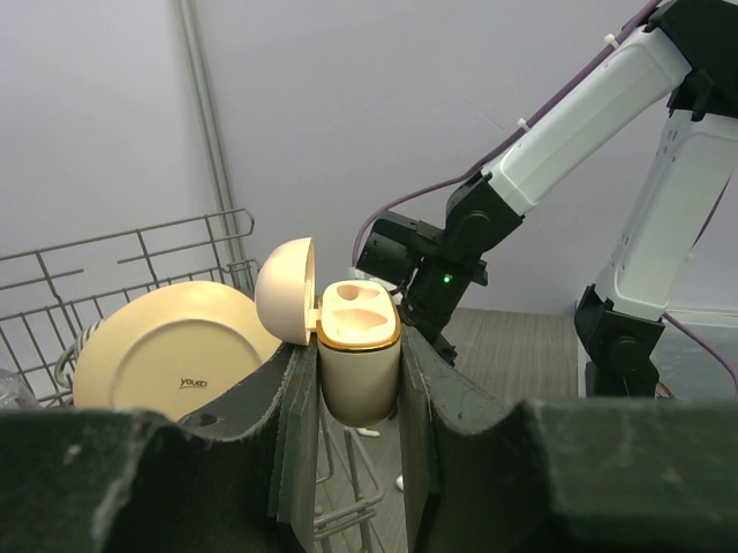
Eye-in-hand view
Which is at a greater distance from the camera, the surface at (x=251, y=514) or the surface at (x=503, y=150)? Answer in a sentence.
Between the surface at (x=251, y=514) and the surface at (x=503, y=150), the greater distance from the camera belongs to the surface at (x=503, y=150).

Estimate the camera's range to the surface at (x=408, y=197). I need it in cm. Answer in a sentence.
The depth of the surface at (x=408, y=197) is 71.0 centimetres.

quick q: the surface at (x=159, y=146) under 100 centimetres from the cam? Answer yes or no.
Yes

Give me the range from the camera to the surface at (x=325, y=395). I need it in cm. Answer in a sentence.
The distance from the camera to the surface at (x=325, y=395) is 12.2 centimetres.

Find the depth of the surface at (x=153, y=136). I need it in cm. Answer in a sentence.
The depth of the surface at (x=153, y=136) is 83.1 centimetres.

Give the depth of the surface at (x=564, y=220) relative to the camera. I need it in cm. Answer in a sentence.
The surface at (x=564, y=220) is at a depth of 75.0 centimetres.

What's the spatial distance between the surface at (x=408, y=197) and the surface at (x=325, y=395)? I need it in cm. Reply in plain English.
Straight-line distance, the surface at (x=408, y=197) to the surface at (x=325, y=395): 61.4 centimetres.

